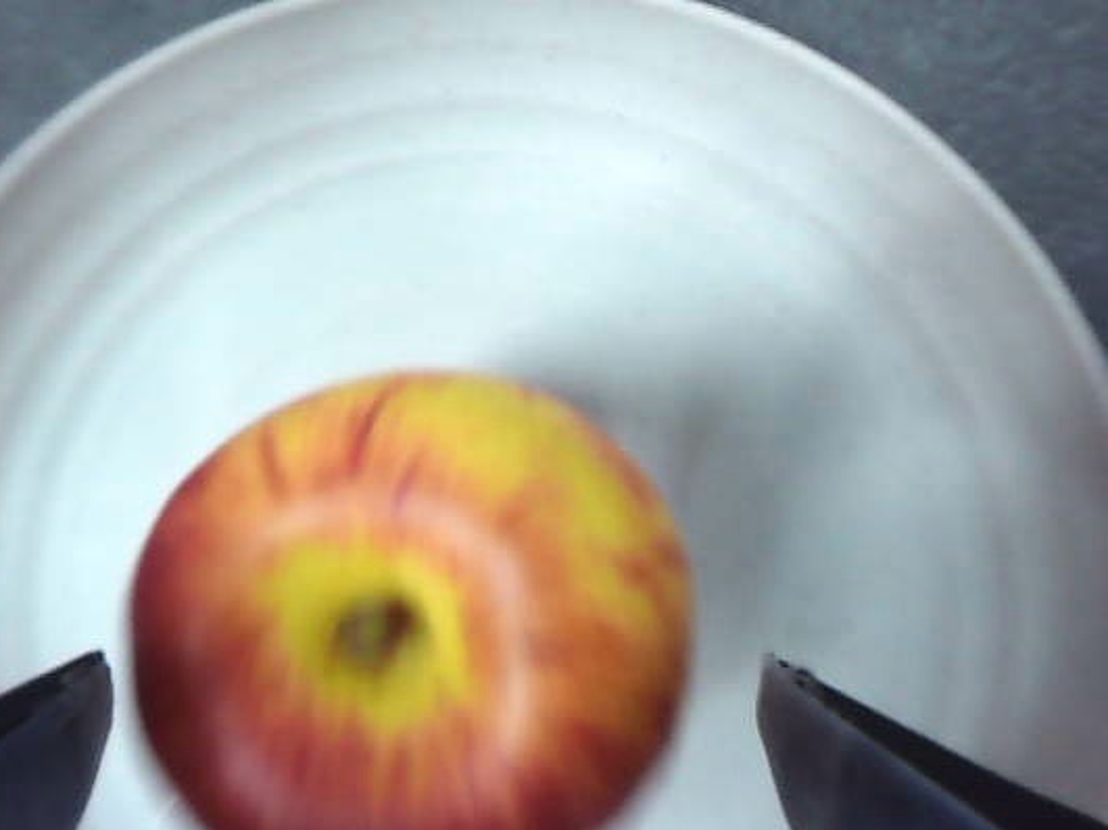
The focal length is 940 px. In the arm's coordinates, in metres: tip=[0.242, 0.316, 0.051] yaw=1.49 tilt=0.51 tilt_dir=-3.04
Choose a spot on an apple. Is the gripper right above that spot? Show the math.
Apple: at (410, 603)
Where the gripper would land: (455, 679)
Error right in the image ≈ -0.001 m
Error up in the image ≈ 0.010 m
Image right, in the arm's axes = (cos(yaw), sin(yaw)) = (cos(1.49), sin(1.49)) = (0.081, 0.997)
Image up, in the arm's axes = (-sin(yaw), cos(yaw)) = (-0.997, 0.081)
Move = error right * image right + error up * image up = -0.001 * (0.081, 0.997) + 0.010 * (-0.997, 0.081) = (-0.010, 0.000) m
Goal = tip + move = (0.242, 0.316) + (-0.010, 0.000) = (0.232, 0.316) m
Length of the move = sqrt((-0.010)^2 + 0.000^2) = 0.010 m
Lined up (within 0.02 m)? 0.010 < 0.02, so yes
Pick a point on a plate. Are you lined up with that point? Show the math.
Plate: at (641, 209)
Where the gripper would land: (455, 679)
Error right in the image ≈ 0.030 m
Error up in the image ≈ 0.081 m
Image right, in the arm's axes = (cos(yaw), sin(yaw)) = (cos(1.49), sin(1.49)) = (0.081, 0.997)
Image up, in the arm's axes = (-sin(yaw), cos(yaw)) = (-0.997, 0.081)
Move = error right * image right + error up * image up = 0.030 * (0.081, 0.997) + 0.081 * (-0.997, 0.081) = (-0.078, 0.036) m
Goal = tip + move = (0.242, 0.316) + (-0.078, 0.036) = (0.164, 0.352) m
Length of the move = sqrt((-0.078)^2 + 0.036^2) = 0.086 m
Lined up (within 0.02 m)? 0.086 >= 0.02, so no
